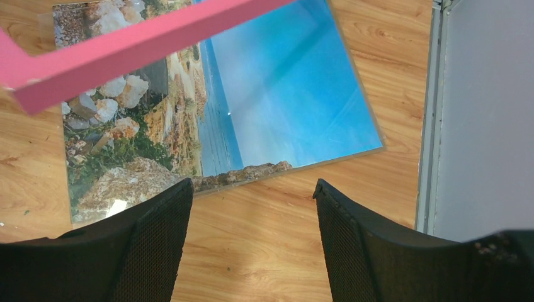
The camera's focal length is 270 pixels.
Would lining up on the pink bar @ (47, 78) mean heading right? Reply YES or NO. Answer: NO
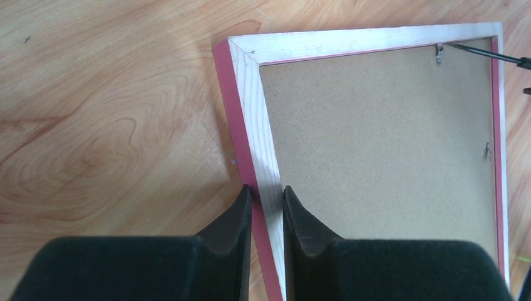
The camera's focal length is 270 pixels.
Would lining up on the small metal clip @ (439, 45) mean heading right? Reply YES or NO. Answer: YES
